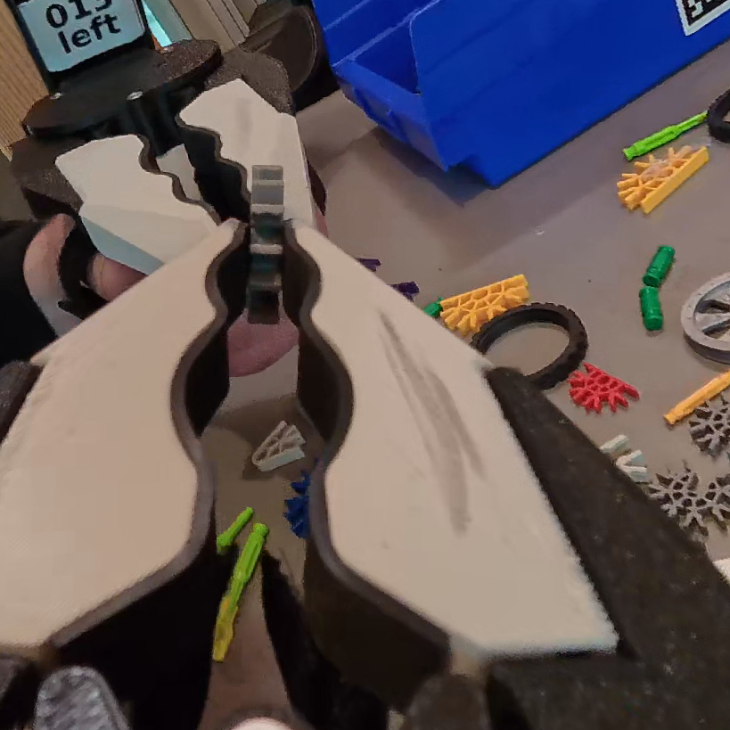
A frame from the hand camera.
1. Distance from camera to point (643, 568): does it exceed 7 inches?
Nope
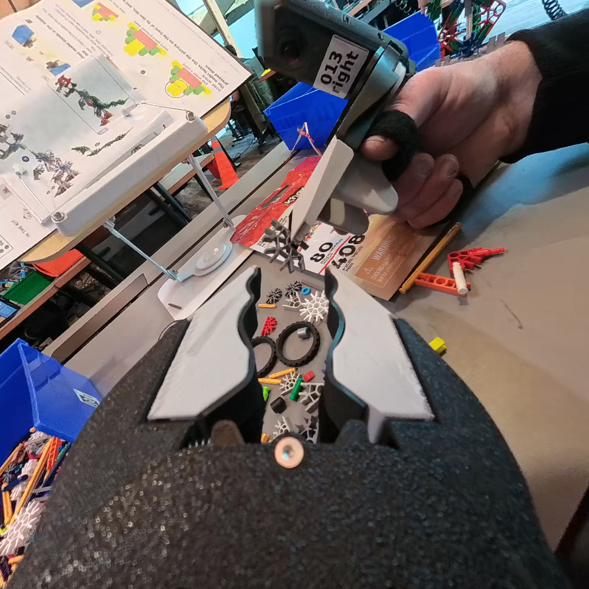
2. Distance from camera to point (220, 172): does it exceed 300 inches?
Nope
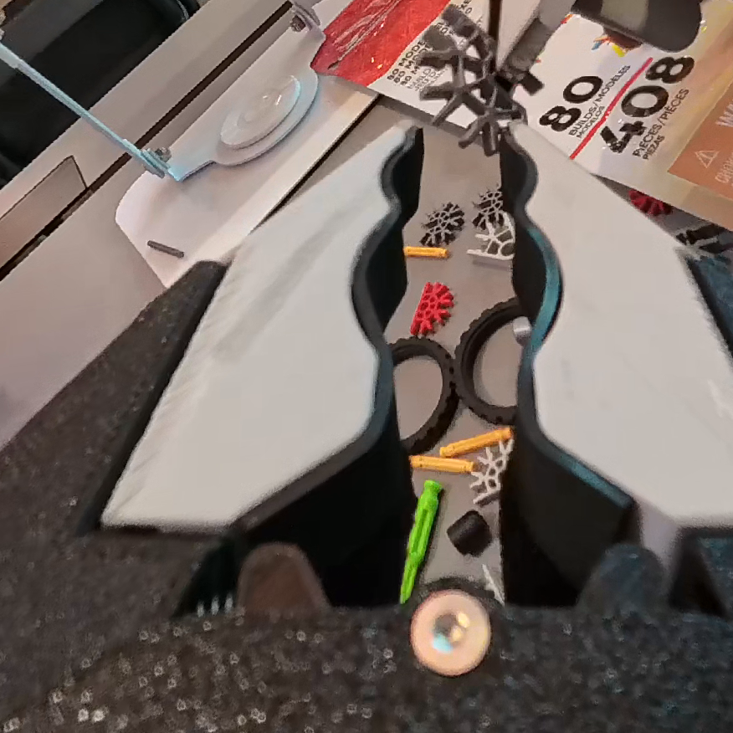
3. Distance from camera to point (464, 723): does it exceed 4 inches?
Nope
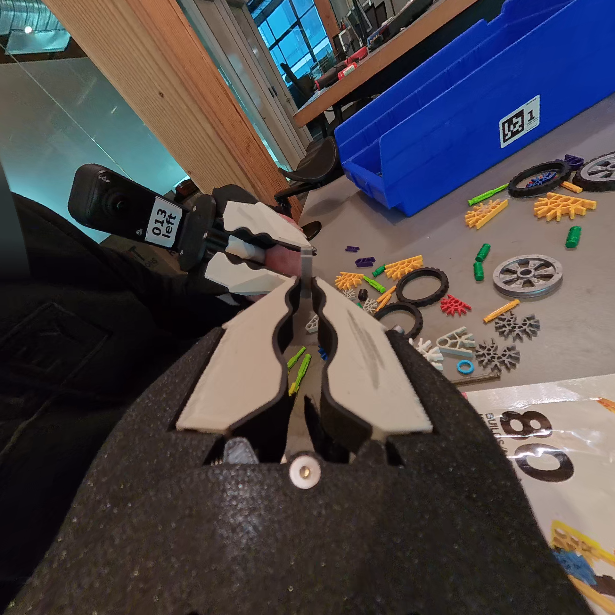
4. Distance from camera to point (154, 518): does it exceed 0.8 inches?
Yep
